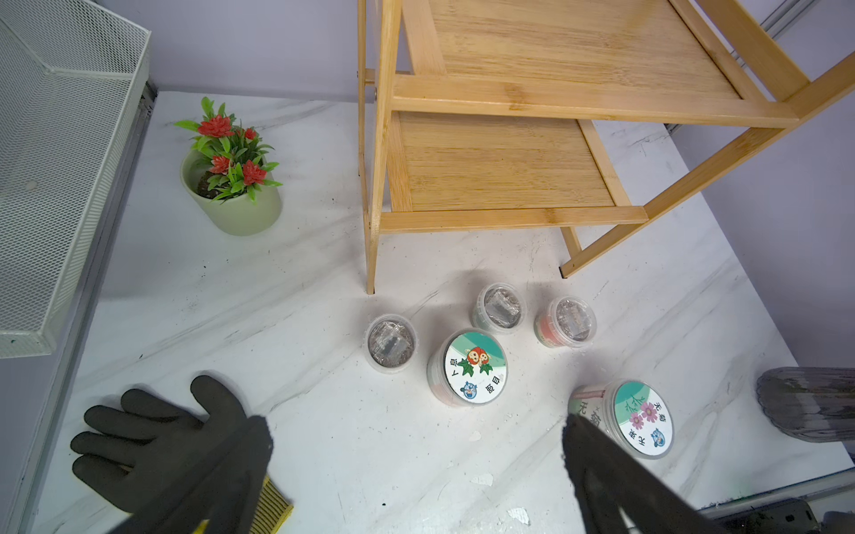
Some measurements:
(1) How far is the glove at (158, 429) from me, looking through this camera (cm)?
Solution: 33.0
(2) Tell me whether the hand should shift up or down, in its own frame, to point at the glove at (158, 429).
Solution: down
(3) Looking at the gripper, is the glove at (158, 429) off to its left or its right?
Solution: left
